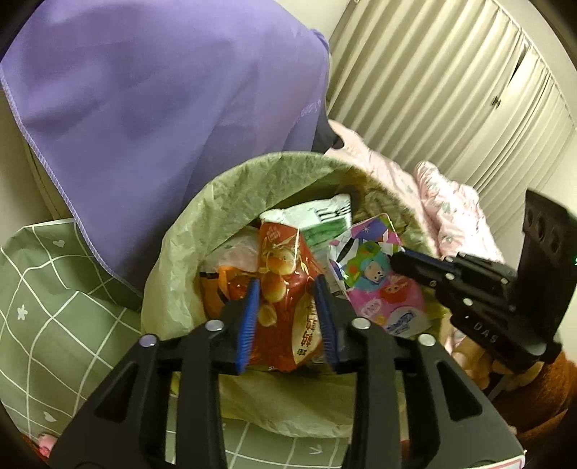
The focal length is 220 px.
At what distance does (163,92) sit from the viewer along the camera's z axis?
0.120 m

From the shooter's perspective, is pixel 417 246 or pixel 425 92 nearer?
pixel 417 246

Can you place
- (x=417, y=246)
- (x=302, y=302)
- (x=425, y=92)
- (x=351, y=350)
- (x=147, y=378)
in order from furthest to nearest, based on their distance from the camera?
(x=425, y=92) → (x=417, y=246) → (x=302, y=302) → (x=351, y=350) → (x=147, y=378)

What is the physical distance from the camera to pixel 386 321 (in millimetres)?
136

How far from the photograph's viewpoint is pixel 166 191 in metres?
0.148

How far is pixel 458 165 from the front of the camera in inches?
48.47

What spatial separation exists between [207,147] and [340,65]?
1.612 m

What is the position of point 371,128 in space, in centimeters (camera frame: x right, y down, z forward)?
(61.3, -79.4, 147.2)

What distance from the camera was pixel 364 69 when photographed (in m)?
1.178

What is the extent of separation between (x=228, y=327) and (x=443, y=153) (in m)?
1.755

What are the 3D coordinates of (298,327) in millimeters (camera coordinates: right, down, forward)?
(5, 54, 121)

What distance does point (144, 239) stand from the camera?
0.482ft

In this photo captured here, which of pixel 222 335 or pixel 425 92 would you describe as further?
pixel 425 92

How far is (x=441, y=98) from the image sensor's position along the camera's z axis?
39.78 inches

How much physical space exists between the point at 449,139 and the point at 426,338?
1691mm

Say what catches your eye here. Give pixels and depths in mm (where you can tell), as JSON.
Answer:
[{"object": "red snack bag", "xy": [285, 289], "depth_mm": 122}, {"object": "pale green bag", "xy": [230, 202]}, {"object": "green grid-pattern sheet", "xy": [54, 307]}, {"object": "purple cloth", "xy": [162, 108], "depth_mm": 124}]

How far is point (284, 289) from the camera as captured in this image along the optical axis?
4.82 inches

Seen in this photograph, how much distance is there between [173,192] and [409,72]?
63.33 inches
